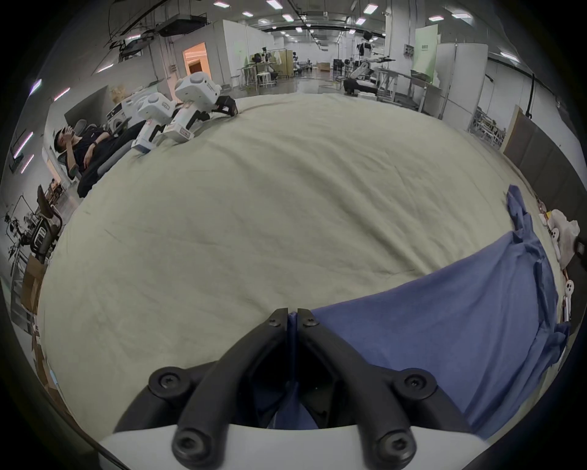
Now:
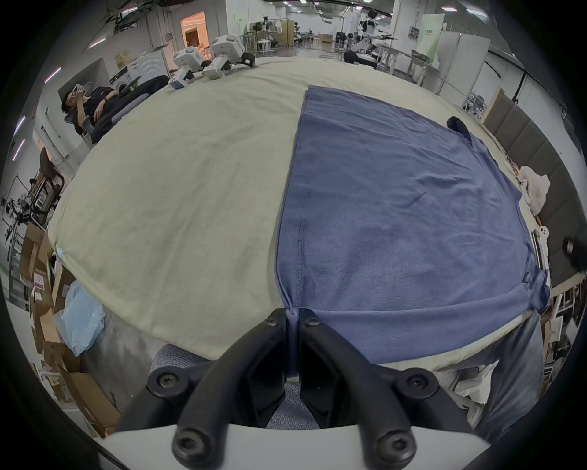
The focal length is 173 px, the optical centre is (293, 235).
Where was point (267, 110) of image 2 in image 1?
[211, 287]
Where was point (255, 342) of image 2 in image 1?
on the gripper
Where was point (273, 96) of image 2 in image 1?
[230, 221]
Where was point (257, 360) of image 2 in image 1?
on the gripper
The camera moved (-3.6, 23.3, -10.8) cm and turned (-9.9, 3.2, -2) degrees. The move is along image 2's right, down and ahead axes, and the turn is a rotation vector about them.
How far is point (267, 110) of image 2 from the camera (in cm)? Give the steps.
In image 1: (211, 287)
Lens distortion: too large to triangulate
Depth by eye: about 24.5 cm
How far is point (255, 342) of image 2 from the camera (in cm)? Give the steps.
In image 1: it moves with the camera, so can't triangulate
Depth by eye: about 6.8 cm
